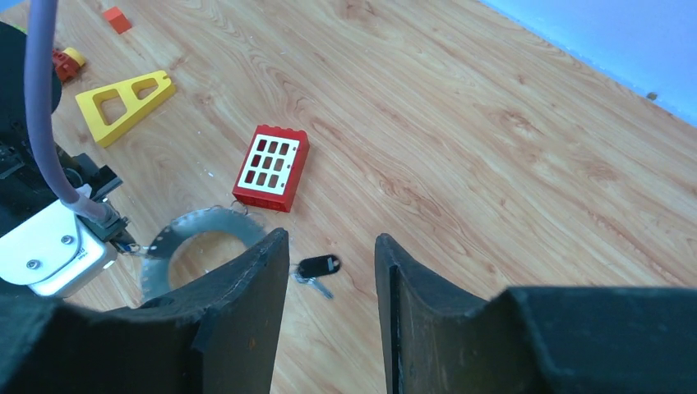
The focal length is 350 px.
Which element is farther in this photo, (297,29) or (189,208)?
(297,29)

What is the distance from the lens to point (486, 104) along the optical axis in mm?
479

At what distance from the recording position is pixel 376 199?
427mm

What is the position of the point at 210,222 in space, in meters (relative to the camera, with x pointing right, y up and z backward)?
(-0.146, -0.029, -0.381)

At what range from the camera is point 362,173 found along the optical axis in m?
0.442

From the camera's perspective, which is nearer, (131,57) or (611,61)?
(611,61)

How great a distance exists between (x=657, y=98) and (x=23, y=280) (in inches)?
27.84

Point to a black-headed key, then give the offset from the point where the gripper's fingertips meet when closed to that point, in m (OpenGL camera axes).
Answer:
(320,266), offset (-0.022, -0.062, -0.245)

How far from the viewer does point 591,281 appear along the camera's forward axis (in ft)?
1.239

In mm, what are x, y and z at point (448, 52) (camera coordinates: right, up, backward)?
(153, 211, -521)

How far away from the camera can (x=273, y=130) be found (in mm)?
431

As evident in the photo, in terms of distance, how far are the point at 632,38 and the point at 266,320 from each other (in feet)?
1.943

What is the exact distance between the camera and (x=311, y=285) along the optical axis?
1.271 feet

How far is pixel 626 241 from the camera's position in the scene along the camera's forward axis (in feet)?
1.293

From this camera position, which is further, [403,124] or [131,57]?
[131,57]

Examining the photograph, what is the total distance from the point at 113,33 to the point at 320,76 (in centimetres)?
35.9

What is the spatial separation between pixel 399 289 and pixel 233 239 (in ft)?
1.170

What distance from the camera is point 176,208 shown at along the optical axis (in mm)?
432
